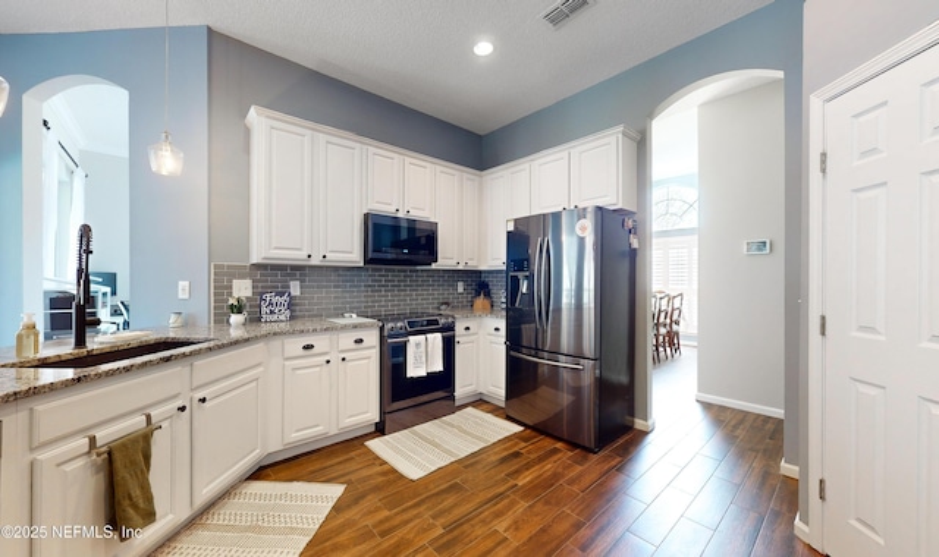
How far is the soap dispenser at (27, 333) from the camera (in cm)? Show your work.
Endpoints: (27, 312), (27, 358)
True size ≈ 20.3 cm
Size in pixels = 358 - 312 = 46 px
Focal length ≈ 350 px
Depth = focal length × true size / size in pixels = 350 × 20.3 / 46 = 154.5 cm
